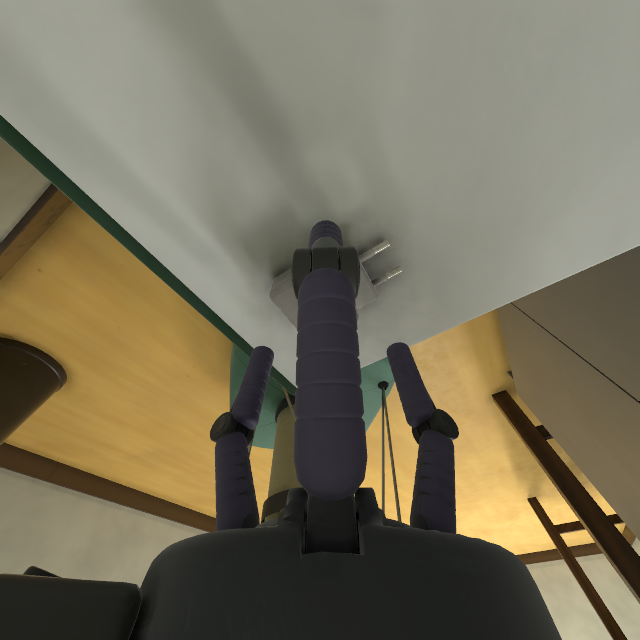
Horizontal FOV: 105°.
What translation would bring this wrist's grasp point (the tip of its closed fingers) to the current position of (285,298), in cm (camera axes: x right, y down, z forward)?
(-2.5, -1.7, 1.2)

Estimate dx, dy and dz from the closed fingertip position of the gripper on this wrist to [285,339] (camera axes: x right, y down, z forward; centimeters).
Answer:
(-3.2, 1.2, 6.1)

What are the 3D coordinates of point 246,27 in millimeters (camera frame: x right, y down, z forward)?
(-30, -119, 98)

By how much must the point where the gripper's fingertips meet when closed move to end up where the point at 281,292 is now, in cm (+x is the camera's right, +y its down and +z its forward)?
(-2.7, -2.0, 1.0)

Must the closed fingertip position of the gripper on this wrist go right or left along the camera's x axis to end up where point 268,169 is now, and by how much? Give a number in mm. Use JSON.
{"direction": "left", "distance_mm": 32}

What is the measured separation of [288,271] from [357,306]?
4.9cm

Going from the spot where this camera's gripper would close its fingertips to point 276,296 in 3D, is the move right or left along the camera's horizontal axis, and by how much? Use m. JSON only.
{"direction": "left", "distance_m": 0.031}

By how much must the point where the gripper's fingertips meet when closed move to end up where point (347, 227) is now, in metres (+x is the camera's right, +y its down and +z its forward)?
(0.012, -0.059, 0.012)

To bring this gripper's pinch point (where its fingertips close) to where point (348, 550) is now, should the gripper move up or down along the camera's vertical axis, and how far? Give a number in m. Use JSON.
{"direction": "down", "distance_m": 0.031}

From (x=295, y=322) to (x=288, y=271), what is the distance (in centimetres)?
3.2

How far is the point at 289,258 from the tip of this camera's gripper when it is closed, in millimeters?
55

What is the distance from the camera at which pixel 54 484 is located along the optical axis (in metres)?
1.142

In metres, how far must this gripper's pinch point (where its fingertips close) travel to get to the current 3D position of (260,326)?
0.073

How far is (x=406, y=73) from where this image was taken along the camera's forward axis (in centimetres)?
10.8

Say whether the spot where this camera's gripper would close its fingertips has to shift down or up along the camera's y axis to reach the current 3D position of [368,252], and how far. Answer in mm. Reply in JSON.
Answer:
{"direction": "up", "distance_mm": 43}

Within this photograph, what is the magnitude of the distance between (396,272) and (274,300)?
2.99 inches

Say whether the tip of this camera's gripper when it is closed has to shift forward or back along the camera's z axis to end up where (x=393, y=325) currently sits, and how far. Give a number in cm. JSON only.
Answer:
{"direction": "forward", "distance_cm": 5.6}

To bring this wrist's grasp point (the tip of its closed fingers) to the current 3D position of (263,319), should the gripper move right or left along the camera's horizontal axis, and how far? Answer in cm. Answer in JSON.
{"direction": "left", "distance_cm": 4.7}

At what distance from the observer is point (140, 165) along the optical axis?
0.124m

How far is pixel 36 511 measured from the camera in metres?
1.063
